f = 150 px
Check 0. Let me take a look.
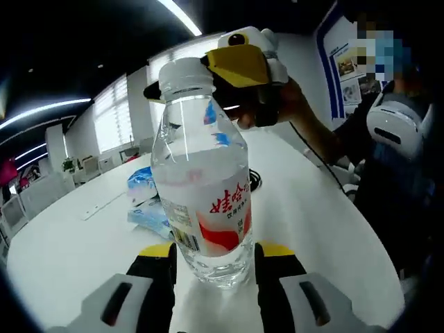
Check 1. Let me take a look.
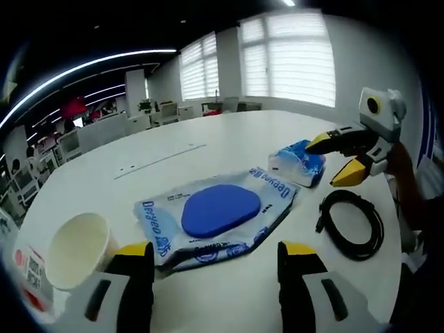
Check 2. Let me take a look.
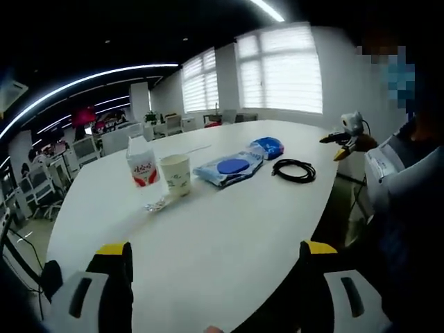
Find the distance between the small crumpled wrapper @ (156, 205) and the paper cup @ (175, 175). My estimate is 0.075 meters.
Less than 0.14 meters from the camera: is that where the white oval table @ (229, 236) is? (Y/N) N.
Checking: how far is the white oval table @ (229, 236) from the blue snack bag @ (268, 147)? Close to 0.391 meters.
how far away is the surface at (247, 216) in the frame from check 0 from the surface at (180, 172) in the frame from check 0 0.050 meters or so.
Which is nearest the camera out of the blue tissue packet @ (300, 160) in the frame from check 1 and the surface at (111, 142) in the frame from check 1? The blue tissue packet @ (300, 160) in the frame from check 1 is nearer.
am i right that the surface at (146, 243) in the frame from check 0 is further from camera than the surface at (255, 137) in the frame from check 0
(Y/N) N.
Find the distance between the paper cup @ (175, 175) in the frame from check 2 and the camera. About 0.300 meters.
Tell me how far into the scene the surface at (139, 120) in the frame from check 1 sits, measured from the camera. Estimated at 2.467 meters.
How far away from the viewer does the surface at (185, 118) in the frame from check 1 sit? Around 3.107 meters.
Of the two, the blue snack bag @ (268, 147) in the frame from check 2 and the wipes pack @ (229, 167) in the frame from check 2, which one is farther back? The blue snack bag, I'd say.
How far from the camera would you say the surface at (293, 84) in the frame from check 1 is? The depth is 1.739 meters.
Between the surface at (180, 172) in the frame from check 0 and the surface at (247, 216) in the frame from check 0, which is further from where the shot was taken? The surface at (247, 216) in the frame from check 0 is the farther one.
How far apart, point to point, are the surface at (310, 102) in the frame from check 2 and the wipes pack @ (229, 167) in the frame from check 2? Estimated: 2.287 meters.
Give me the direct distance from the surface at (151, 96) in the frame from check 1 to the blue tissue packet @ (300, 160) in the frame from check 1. It comes to 7.698 meters.
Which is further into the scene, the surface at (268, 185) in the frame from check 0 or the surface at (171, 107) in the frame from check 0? The surface at (268, 185) in the frame from check 0, by depth.
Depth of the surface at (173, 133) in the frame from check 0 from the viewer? It's roughly 0.069 meters from the lens.
